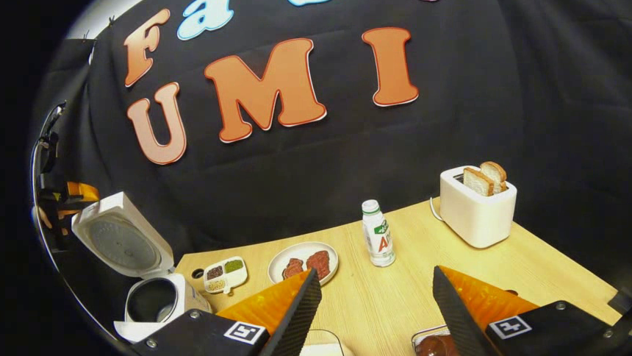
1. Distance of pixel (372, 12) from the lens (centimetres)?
I'd say 57.1 cm.
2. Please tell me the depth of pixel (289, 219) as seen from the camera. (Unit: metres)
Approximately 0.866 m.
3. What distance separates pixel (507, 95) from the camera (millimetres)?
It's about 639 mm away.
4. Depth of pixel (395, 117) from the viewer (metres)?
The camera is 0.710 m from pixel (395, 117).
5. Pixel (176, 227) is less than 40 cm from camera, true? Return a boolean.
False
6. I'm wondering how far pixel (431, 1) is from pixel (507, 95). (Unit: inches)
About 20.5 in.
